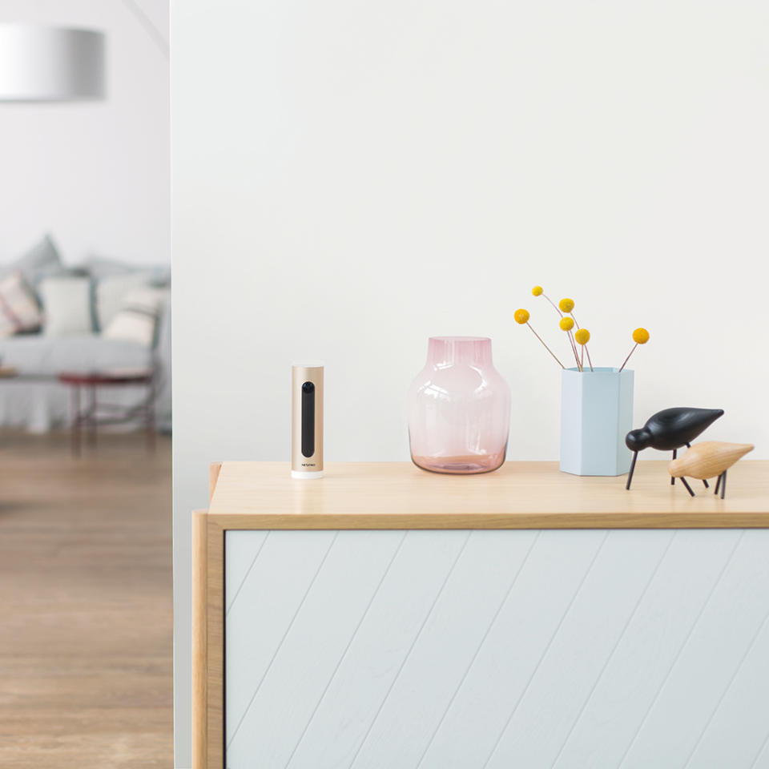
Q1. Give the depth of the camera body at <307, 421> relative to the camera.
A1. 196.7 centimeters

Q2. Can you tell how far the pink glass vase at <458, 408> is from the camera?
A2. 200.5 centimeters

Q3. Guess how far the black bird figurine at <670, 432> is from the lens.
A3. 192.7 centimeters

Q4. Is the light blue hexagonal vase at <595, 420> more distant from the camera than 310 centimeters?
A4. Nope

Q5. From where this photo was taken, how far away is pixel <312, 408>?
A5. 196.8 centimeters

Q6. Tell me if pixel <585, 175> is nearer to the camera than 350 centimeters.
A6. Yep

